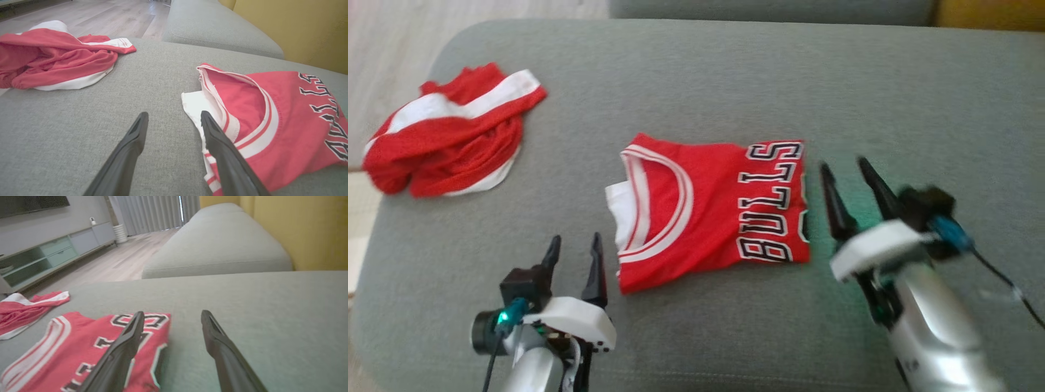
From where the picture was taken, the jersey located at column 81, row 338 is about 6 inches away.
The point at column 98, row 349 appears at a camera distance of 6 inches.
The yellow backrest located at column 309, row 225 sits 16 inches from the camera.
The estimated depth of the point at column 300, row 255 from the camera is 18 inches.
Given the point at column 286, row 325 and the point at column 68, row 254, the farther one from the lens is the point at column 68, row 254.
